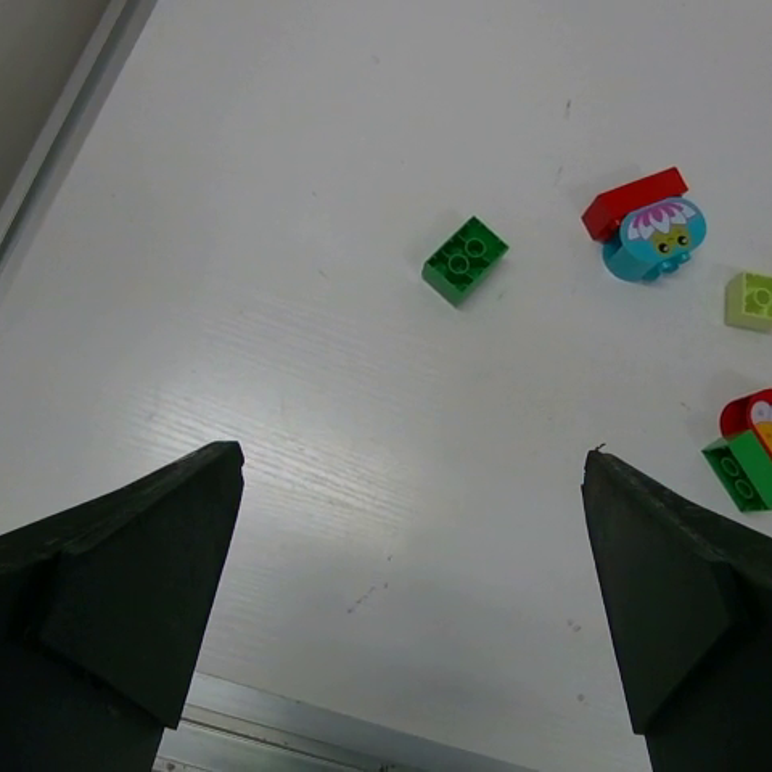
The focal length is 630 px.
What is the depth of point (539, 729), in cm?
36.3
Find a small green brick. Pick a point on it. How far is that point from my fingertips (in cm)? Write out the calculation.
Where the fingertips would meet: pixel (408, 462), depth ≈ 14.9 cm
Small green brick: pixel (472, 253), depth ≈ 40.4 cm
Forward = object depth - fingertip depth = 40.4 - 14.9 = 25.5 cm
Right of the fingertips ≈ 3.0 cm
Down from the fingertips ≈ -10.5 cm
Straight-line distance = sqrt(forward^2 + right^2 + down^2) = sqrt(25.5^2 + 3.0^2 + (-10.5)^2) = 27.7 cm
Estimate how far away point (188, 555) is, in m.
0.119
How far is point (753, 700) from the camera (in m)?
0.070
